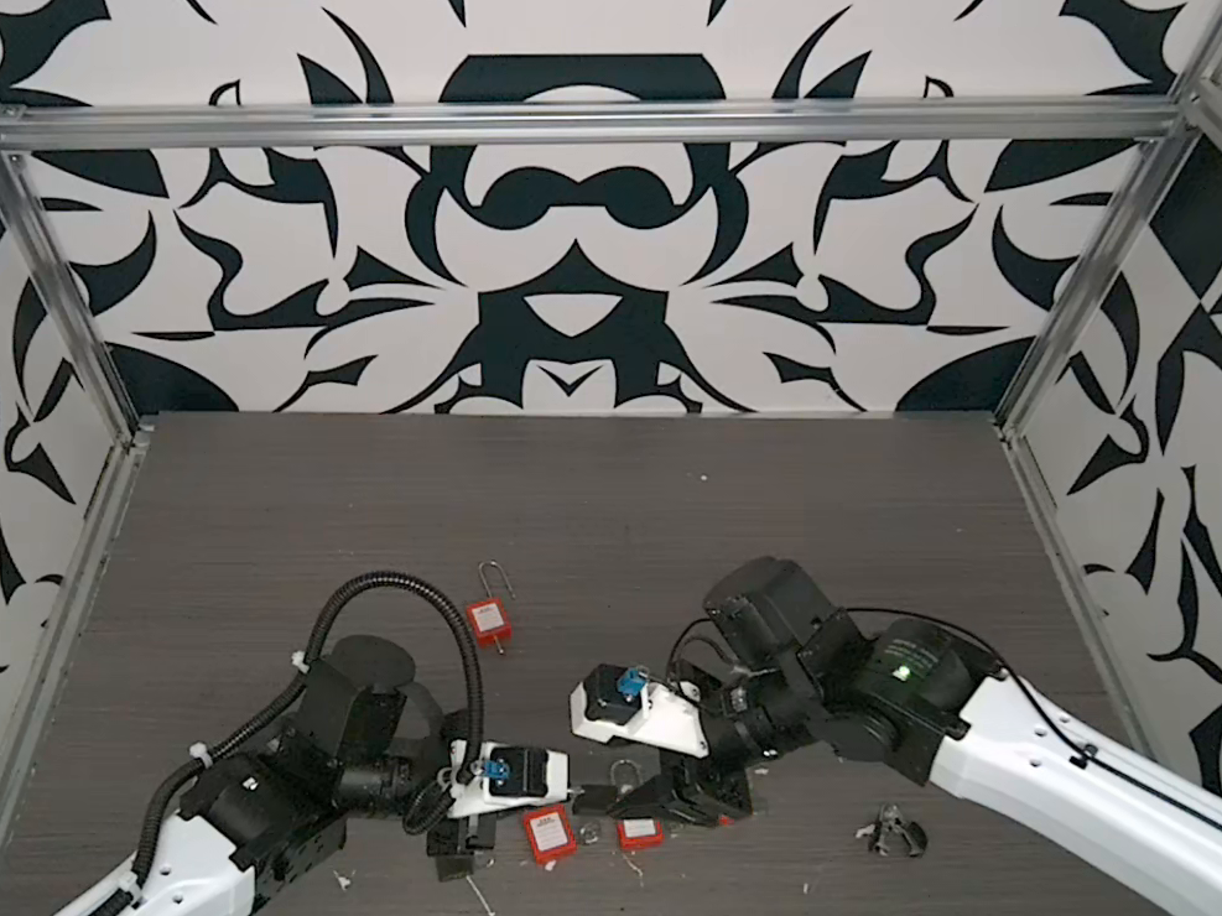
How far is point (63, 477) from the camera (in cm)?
114.3
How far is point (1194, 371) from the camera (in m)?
0.967
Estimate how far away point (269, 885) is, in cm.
56.7
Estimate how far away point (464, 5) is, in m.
0.893
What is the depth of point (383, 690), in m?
0.600
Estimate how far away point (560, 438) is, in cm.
125.9
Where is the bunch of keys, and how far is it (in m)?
(889, 825), 0.885 m
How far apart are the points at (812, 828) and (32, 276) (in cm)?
103.5
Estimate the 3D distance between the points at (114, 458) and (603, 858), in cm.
84.9
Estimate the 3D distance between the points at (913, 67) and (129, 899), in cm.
99.4
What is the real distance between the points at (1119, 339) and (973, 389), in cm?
20.3
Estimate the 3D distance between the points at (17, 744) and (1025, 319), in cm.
127.7
